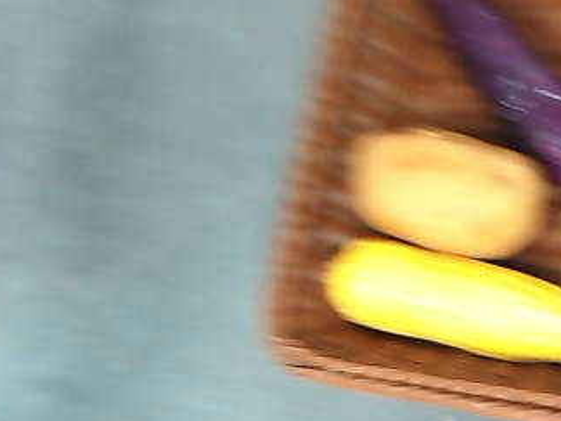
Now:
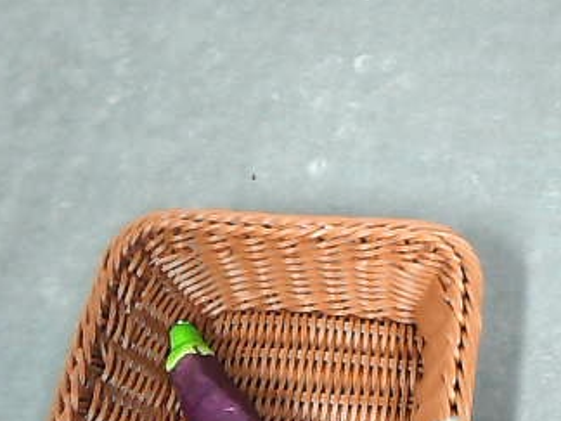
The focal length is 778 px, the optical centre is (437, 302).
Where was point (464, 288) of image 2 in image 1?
out of view
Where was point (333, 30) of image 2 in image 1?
out of view
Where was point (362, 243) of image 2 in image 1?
out of view
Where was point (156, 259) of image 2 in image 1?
out of view
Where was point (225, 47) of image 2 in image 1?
out of view
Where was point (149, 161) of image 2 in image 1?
out of view
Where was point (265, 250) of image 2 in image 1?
out of view
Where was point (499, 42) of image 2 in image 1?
out of view
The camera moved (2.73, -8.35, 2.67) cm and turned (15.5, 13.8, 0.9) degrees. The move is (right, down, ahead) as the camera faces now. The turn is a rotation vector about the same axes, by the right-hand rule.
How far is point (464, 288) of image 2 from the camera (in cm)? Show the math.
In image 1: out of view, so can't triangulate
Estimated depth ≈ 37.7 cm
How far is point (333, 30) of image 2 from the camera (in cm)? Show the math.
In image 1: out of view, so can't triangulate
Estimated depth ≈ 53.1 cm
